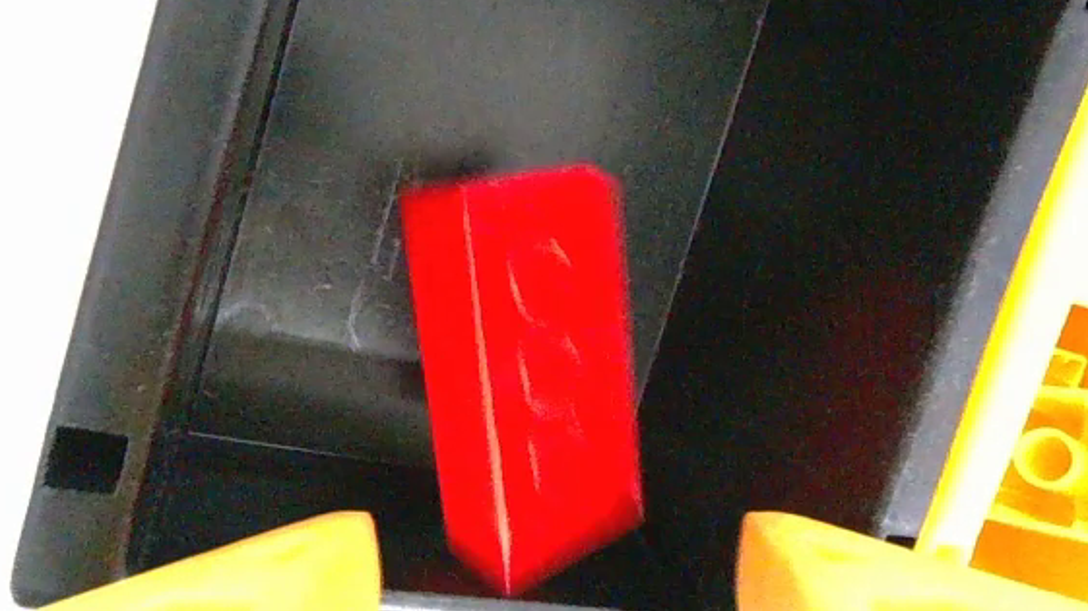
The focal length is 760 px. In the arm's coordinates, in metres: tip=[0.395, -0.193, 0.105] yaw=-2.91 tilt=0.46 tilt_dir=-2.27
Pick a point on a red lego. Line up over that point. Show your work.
Red lego: pixel (522, 363)
Going straight down, the gripper lands at: (467, 432)
Gap right in the picture ≈ 0.010 m
Gap up in the picture ≈ 0.012 m
Picture right, in the arm's axes = (cos(yaw), sin(yaw)) = (cos(-2.91), sin(-2.91)) = (-0.973, -0.230)
Picture up, in the arm's axes = (-sin(yaw), cos(yaw)) = (0.230, -0.973)
Move = gap right * picture right + gap up * picture up = 0.010 * (-0.973, -0.230) + 0.012 * (0.230, -0.973) = (-0.007, -0.014) m
Goal = tip + move = (0.395, -0.193) + (-0.007, -0.014) = (0.388, -0.207) m
Distance to move = sqrt((-0.007)^2 + (-0.014)^2) = 0.016 m
Lined up before moving (within 0.02 m)? 0.016 < 0.02, so yes
